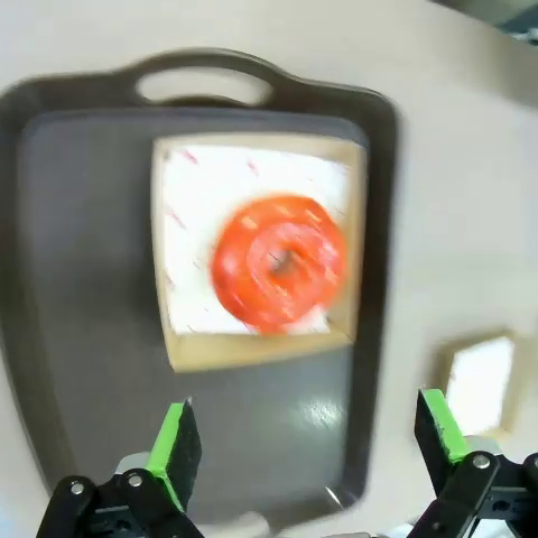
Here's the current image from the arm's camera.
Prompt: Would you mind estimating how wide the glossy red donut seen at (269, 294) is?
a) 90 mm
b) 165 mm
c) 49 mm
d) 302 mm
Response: a

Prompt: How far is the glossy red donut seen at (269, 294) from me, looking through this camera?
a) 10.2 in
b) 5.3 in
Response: a

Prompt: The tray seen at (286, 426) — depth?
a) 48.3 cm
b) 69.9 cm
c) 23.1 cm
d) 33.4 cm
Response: d

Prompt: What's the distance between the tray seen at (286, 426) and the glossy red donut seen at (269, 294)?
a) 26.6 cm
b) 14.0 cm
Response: b

